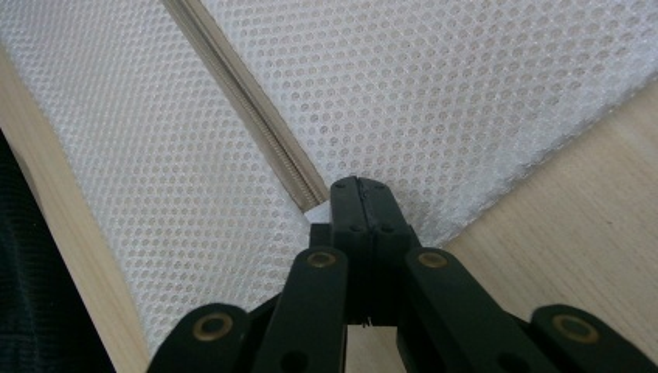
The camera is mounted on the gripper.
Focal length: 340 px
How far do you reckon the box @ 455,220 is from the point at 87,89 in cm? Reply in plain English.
I can't spot any box.

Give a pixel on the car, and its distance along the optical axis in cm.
I don't see any car in this image.

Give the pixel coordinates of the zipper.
247,100

